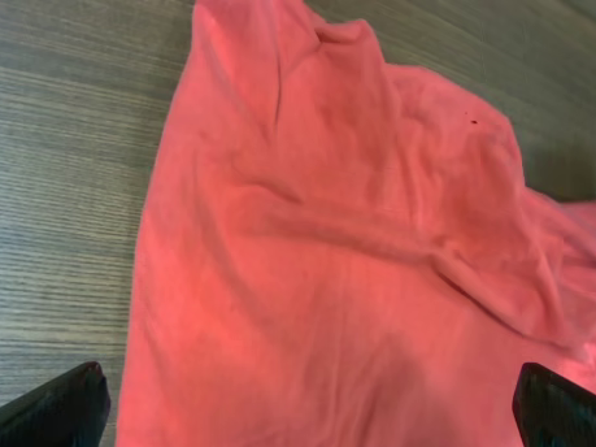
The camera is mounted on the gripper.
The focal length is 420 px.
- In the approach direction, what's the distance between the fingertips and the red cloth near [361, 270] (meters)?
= 0.176
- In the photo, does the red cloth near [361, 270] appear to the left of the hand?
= No
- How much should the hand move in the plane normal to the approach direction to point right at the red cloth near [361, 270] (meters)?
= right 0.032 / down 0.076
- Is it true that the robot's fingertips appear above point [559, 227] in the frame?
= No
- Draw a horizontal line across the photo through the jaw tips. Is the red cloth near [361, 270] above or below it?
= Above
